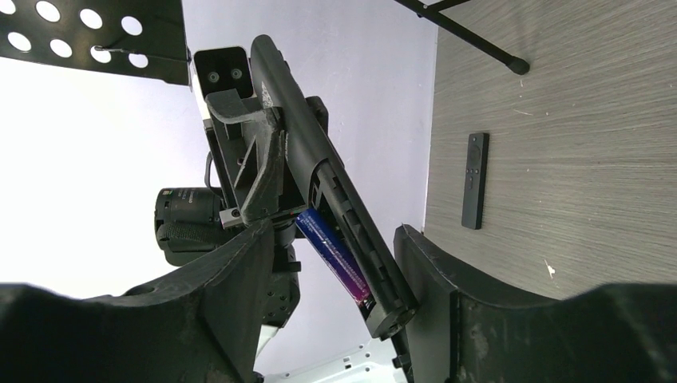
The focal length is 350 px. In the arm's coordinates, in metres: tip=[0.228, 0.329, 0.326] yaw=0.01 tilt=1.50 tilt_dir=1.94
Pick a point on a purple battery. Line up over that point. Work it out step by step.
Purple battery: at (332, 250)
Where the gripper would land: (333, 231)
Gap right in the image ≈ 0.016 m
Gap up in the image ≈ -0.011 m
Image right, in the arm's axes = (cos(yaw), sin(yaw)) = (cos(0.01), sin(0.01)) = (1.000, 0.010)
Image up, in the arm's axes = (-sin(yaw), cos(yaw)) = (-0.010, 1.000)
Move = gap right · image right + gap up · image up = 0.016 · (1.000, 0.010) + (-0.011) · (-0.010, 1.000) = (0.016, -0.011) m
Target = tip + move = (0.228, 0.329) + (0.016, -0.011) = (0.244, 0.318) m
Distance to move = √(0.016² + (-0.011)²) = 0.019 m
Already lined up (within 0.02 m)? 0.019 < 0.02, so yes
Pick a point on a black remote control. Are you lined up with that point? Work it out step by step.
Black remote control: at (478, 140)
Where the gripper would land: (333, 231)
Gap right in the image ≈ -0.278 m (measured parallel to the ground, though from here the point appears right of the landing spot)
Gap up in the image ≈ 0.217 m
Image right, in the arm's axes = (cos(yaw), sin(yaw)) = (cos(0.01), sin(0.01)) = (1.000, 0.010)
Image up, in the arm's axes = (-sin(yaw), cos(yaw)) = (-0.010, 1.000)
Move = gap right · image right + gap up · image up = -0.278 · (1.000, 0.010) + 0.217 · (-0.010, 1.000) = (-0.280, 0.214) m
Target = tip + move = (0.228, 0.329) + (-0.280, 0.214) = (-0.052, 0.543) m
Distance to move = √((-0.280)² + 0.214²) = 0.352 m
Lined up (within 0.02 m)? 0.352 ≥ 0.02, so no
